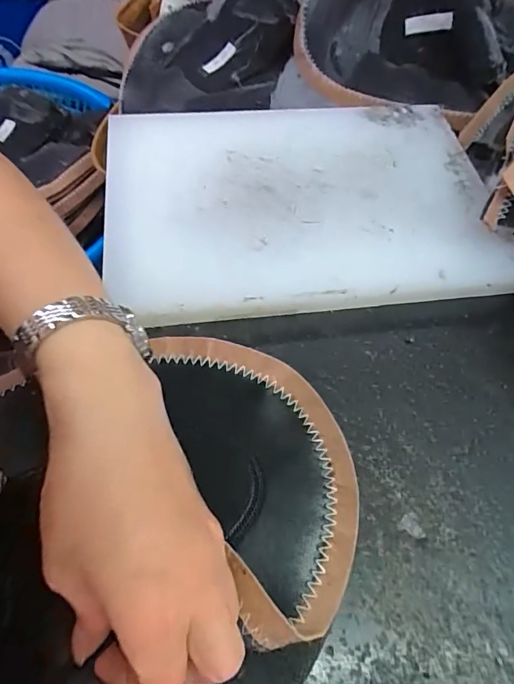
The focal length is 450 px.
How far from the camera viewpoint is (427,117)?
399 millimetres

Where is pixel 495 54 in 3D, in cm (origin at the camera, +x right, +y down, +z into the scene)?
(21.8, -26.3, 39.1)

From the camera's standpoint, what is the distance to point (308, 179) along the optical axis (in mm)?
349

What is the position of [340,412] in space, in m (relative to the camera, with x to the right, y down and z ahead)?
(0.053, 0.044, 0.283)

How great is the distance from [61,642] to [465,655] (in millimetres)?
193

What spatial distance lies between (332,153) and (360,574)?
12.05 inches

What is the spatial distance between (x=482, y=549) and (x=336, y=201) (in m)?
0.248

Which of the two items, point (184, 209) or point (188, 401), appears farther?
point (184, 209)

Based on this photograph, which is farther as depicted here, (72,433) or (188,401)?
(188,401)

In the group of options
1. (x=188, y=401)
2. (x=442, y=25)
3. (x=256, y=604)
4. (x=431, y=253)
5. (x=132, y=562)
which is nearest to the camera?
(x=132, y=562)

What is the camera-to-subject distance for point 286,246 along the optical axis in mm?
314

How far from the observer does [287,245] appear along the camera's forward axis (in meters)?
0.314

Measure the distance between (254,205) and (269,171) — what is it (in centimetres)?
4.1

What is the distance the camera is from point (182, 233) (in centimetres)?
32.0

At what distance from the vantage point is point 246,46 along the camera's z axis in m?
0.480

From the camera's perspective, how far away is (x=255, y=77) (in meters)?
0.478

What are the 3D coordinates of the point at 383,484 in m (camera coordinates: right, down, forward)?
(0.074, 0.083, 0.264)

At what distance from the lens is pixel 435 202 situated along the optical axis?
0.340 meters

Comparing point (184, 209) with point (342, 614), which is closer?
point (342, 614)

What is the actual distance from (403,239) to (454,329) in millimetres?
75

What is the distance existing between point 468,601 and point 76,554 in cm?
19.9

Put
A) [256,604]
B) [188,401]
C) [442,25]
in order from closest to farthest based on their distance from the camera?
[256,604], [188,401], [442,25]

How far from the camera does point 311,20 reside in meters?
0.426
